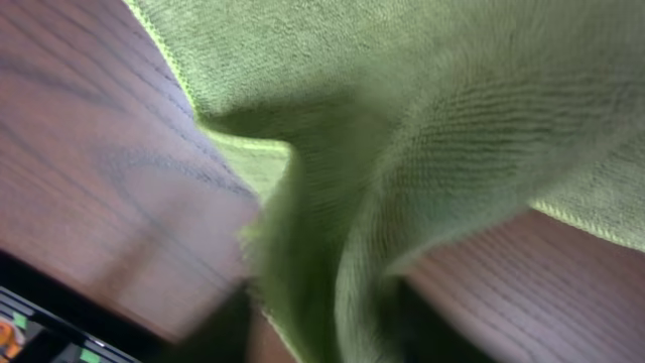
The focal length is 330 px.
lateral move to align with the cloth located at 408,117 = right by 3.2 centimetres
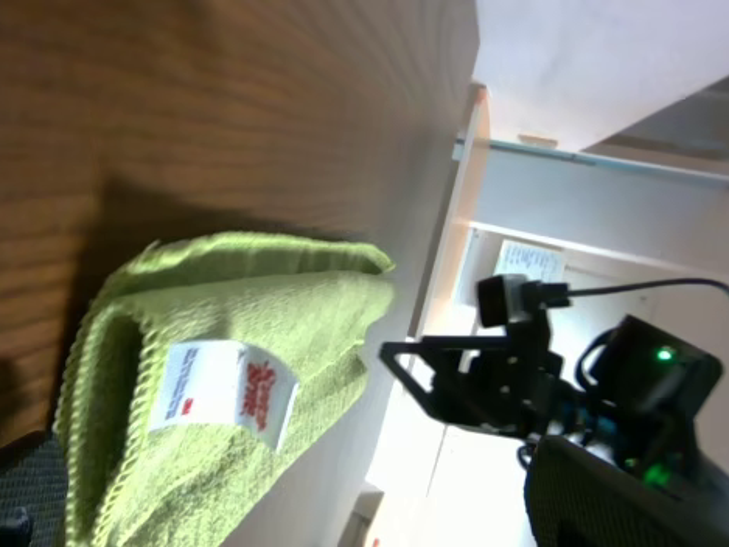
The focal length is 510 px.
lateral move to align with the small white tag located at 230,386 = left by 1.6 centimetres
